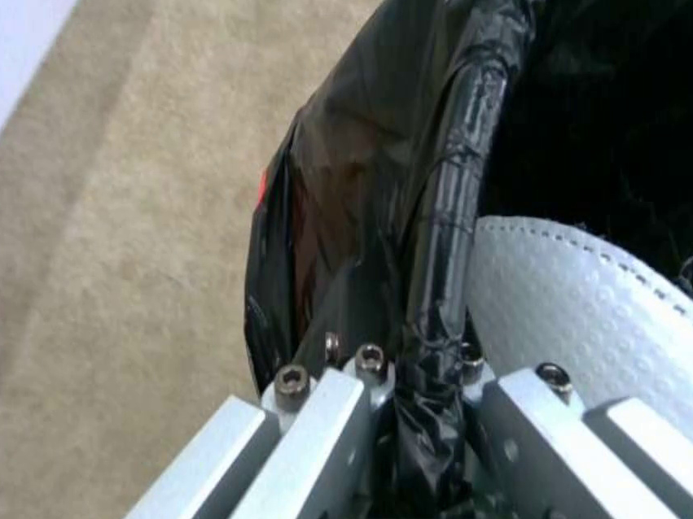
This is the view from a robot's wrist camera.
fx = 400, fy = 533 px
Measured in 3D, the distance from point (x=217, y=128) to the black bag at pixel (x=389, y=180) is 66 centimeters.
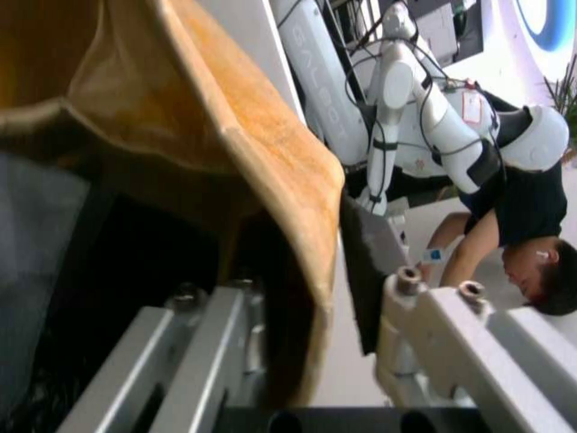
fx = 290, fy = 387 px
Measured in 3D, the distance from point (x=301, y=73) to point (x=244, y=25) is 38 centimeters.
